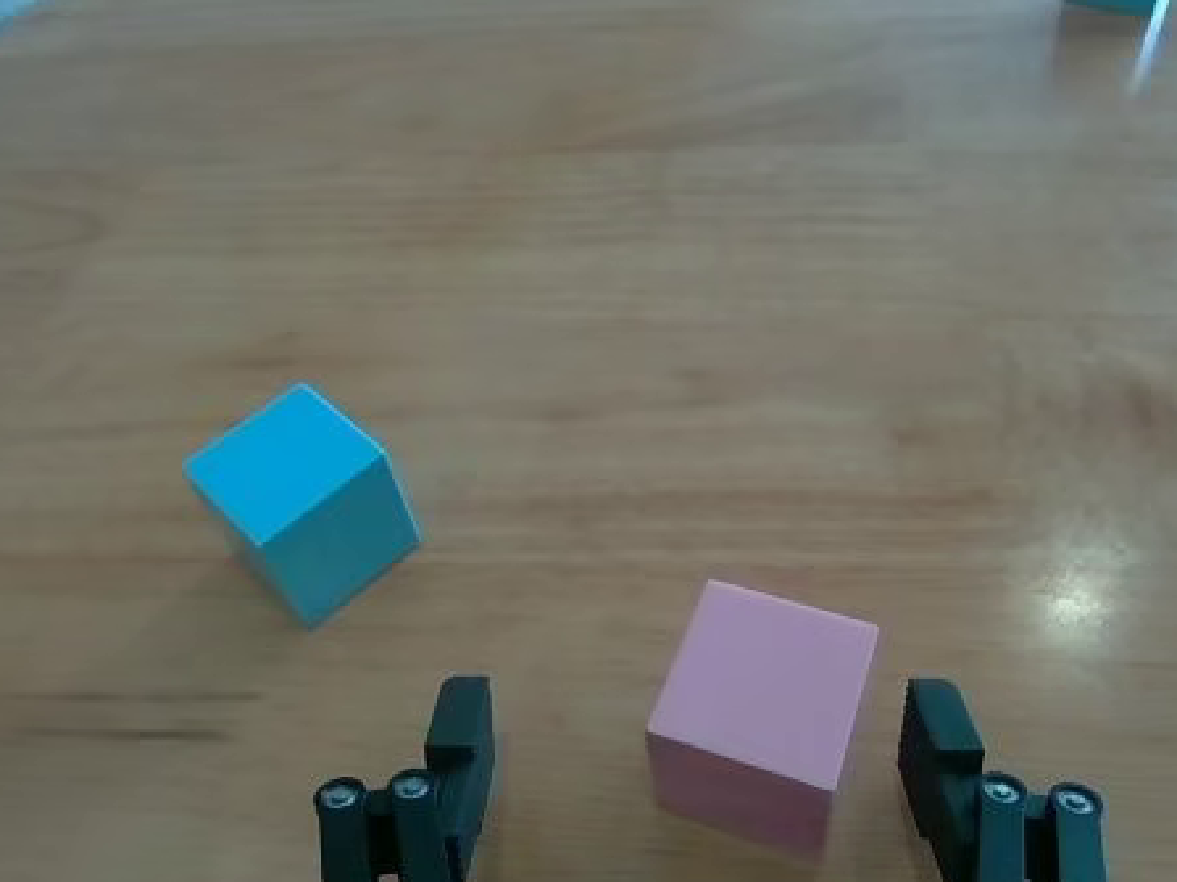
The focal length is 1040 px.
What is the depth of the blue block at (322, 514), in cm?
21.0
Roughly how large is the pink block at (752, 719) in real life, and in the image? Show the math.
Actual span: about 4.0 cm
Opposite edges: (724, 828), (784, 602)
Span in the image = sqrt((784 - 724)^2 + (828 - 602)^2) = 234 px
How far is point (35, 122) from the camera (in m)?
0.356
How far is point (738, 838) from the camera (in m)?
0.177
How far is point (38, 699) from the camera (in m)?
0.206
